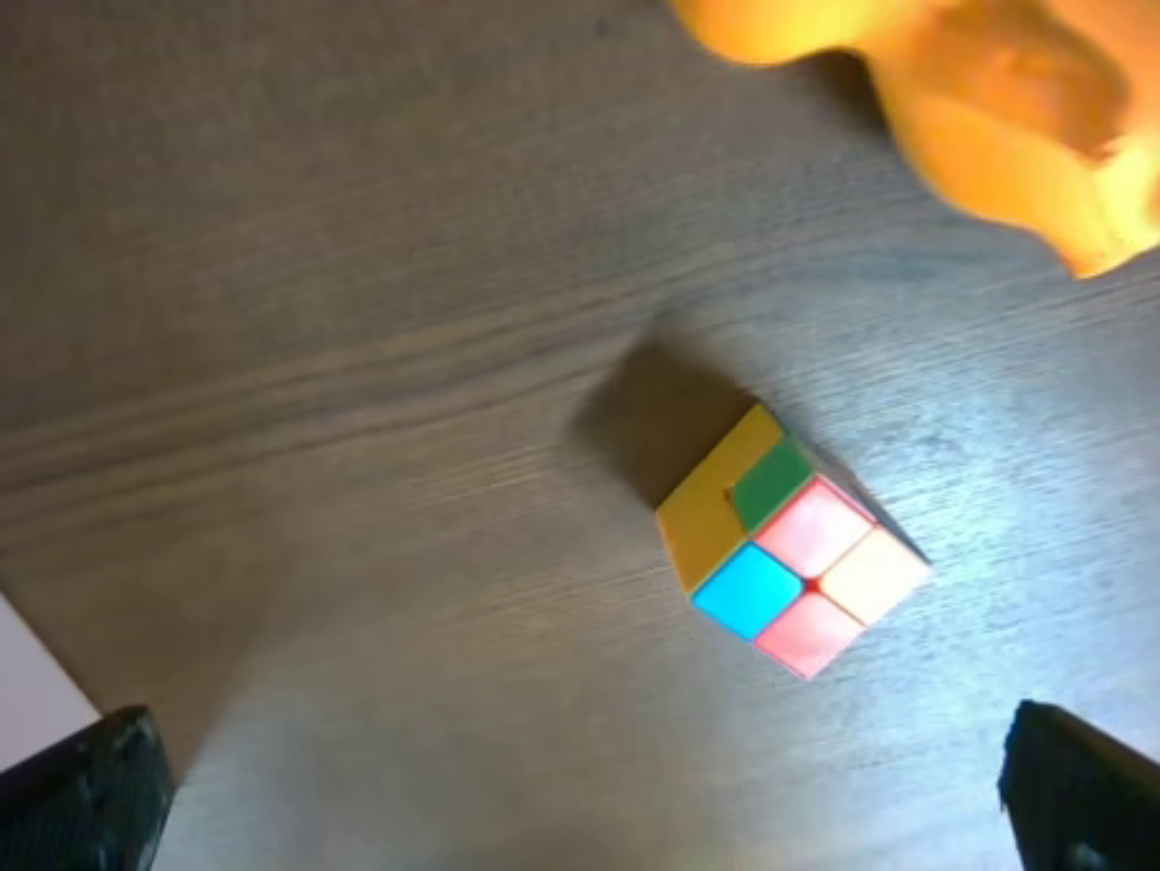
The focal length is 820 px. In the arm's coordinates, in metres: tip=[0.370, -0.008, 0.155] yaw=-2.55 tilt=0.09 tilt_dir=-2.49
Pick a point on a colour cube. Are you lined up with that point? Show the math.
Colour cube: pixel (801, 565)
Going straight down, the gripper lands at: (517, 349)
Offset right in the image ~ 0.073 m
Offset up in the image ~ -0.047 m
Image right, in the arm's axes = (cos(yaw), sin(yaw)) = (cos(-2.55), sin(-2.55)) = (-0.830, -0.558)
Image up, in the arm's axes = (-sin(yaw), cos(yaw)) = (0.558, -0.830)
Move = offset right * image right + offset up * image up = 0.073 * (-0.830, -0.558) + (-0.047) * (0.558, -0.830) = (-0.087, -0.002) m
Target = tip + move = (0.370, -0.008) + (-0.087, -0.002) = (0.283, -0.010) m
Length of the move = sqrt((-0.087)**2 + (-0.002)**2) = 0.087 m
Lined up (within 0.02 m)? 0.087 >= 0.02, so no
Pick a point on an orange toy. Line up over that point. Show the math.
Orange toy: pixel (1054, 97)
Going straight down, the gripper lands at: (517, 349)
Offset right in the image ~ 0.100 m
Offset up in the image ~ 0.069 m
Image right, in the arm's axes = (cos(yaw), sin(yaw)) = (cos(-2.55), sin(-2.55)) = (-0.830, -0.558)
Image up, in the arm's axes = (-sin(yaw), cos(yaw)) = (0.558, -0.830)
Move = offset right * image right + offset up * image up = 0.100 * (-0.830, -0.558) + 0.069 * (0.558, -0.830) = (-0.044, -0.113) m
Target = tip + move = (0.370, -0.008) + (-0.044, -0.113) = (0.326, -0.121) m
Length of the move = sqrt((-0.044)**2 + (-0.113)**2) = 0.121 m
Lined up already (within 0.02 m)? 0.121 >= 0.02, so no
